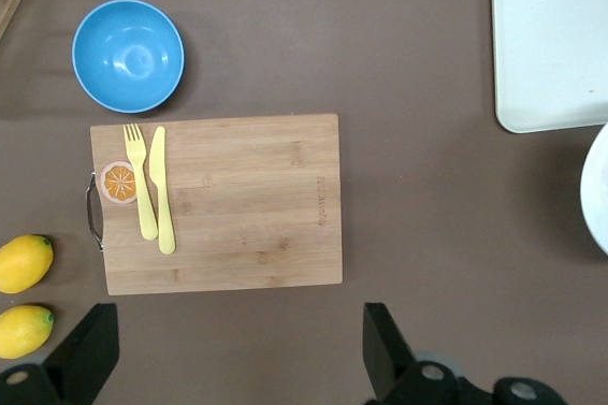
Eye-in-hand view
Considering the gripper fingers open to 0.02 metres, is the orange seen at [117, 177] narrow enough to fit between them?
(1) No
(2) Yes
1

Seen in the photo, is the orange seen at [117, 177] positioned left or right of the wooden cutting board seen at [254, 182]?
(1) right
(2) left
2

